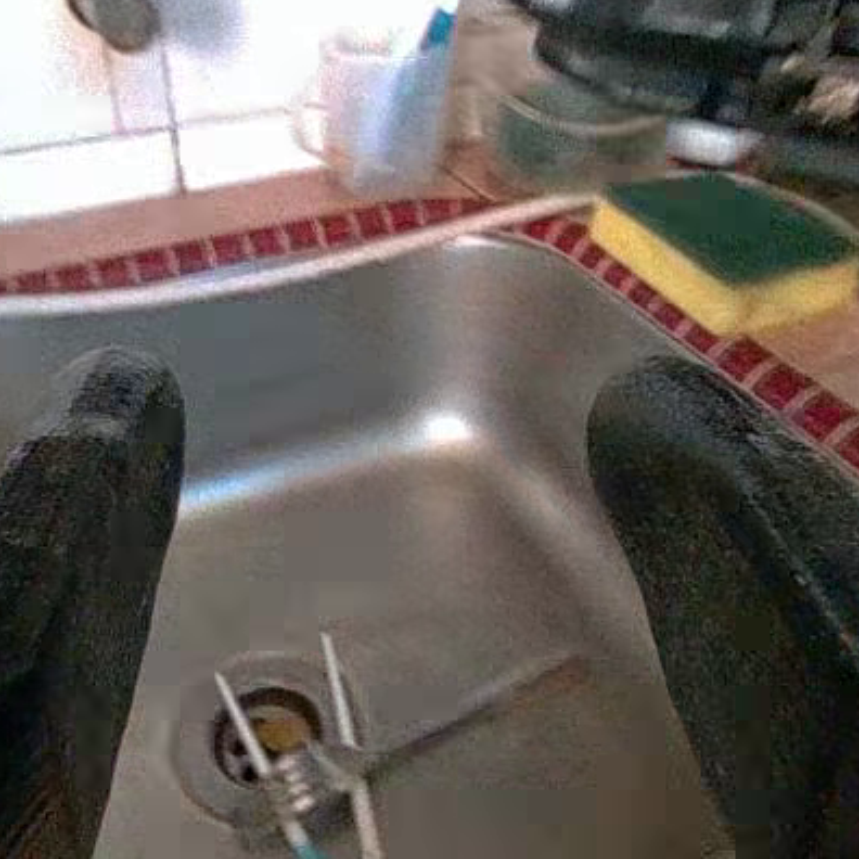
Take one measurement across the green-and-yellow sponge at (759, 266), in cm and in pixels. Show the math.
Actual span ≈ 11.2 cm
Edges: (604, 195), (846, 307)
Span in the image = √((846 - 604)² + (307 - 195)²) = 267 px
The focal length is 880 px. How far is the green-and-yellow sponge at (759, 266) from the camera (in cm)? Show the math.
Distance from the camera = focal length · actual span / span in the image = 880 · 11.2 / 267 = 36.9 cm
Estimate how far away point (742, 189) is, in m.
0.410
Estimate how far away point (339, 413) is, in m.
0.500
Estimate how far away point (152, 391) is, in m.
0.094
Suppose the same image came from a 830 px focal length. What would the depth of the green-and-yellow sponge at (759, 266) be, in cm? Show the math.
Distance from the camera = focal length · actual span / span in the image = 830 · 11.2 / 267 = 34.8 cm
